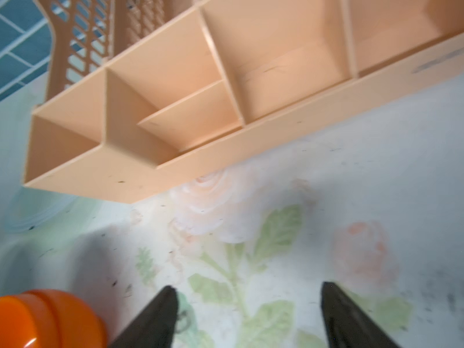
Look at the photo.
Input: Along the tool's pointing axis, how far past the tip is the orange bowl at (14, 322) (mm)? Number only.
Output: 18
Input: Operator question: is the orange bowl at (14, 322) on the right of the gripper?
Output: no
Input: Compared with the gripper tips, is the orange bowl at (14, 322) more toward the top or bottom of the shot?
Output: bottom
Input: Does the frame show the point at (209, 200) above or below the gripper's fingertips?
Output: above
